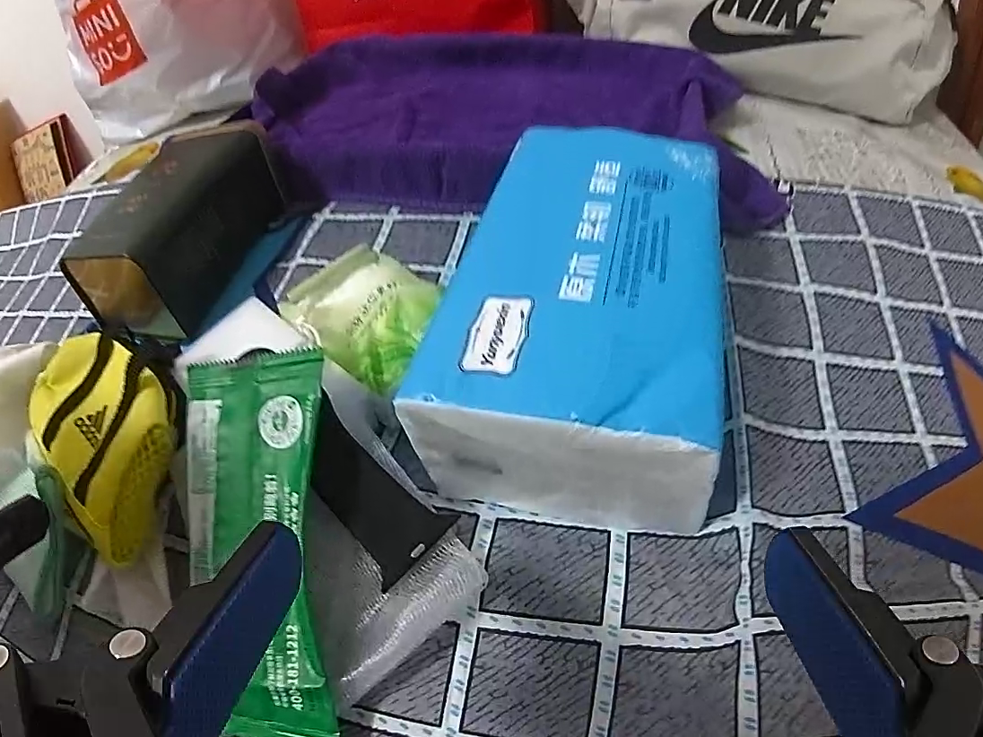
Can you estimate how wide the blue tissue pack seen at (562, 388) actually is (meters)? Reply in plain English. From the image, the width of the blue tissue pack seen at (562, 388) is estimated at 0.083 m.
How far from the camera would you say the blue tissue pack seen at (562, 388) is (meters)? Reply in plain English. From where the picture was taken, the blue tissue pack seen at (562, 388) is about 0.140 m away.
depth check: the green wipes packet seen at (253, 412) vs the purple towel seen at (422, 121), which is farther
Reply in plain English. As for the green wipes packet seen at (253, 412) and the purple towel seen at (422, 121), the farther away is the purple towel.
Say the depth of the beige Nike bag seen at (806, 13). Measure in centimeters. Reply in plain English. In camera coordinates, the beige Nike bag seen at (806, 13) has a depth of 32.3 cm.
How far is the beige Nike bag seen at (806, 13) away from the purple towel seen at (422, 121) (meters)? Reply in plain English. The beige Nike bag seen at (806, 13) and the purple towel seen at (422, 121) sit about 0.309 m from each other.
